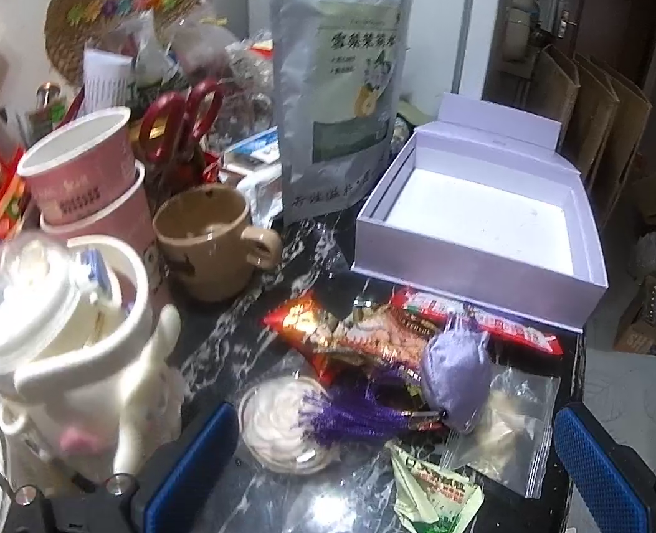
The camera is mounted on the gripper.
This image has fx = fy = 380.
How far away does the lilac cloth sachet at (452, 372) sit from the point where this was shot? Reply in plain English. -> From the viewpoint of this photo, the lilac cloth sachet at (452, 372) is 19.1 cm away.
I want to know how far the white bottle at (77, 344) is from the camera. Reply in plain English. -> The camera is separated from the white bottle at (77, 344) by 14.1 cm.
Depth ordering question: the purple tassel at (361, 414) in front of the brown mug at (208, 238) relative to the camera? Yes or no? -> yes
Compare the depth of the silver tea pouch at (342, 76) and the red snack packet at (357, 338); which is closer to the camera? Reply in plain English. -> Between the silver tea pouch at (342, 76) and the red snack packet at (357, 338), the one that comes first in depth is the red snack packet.
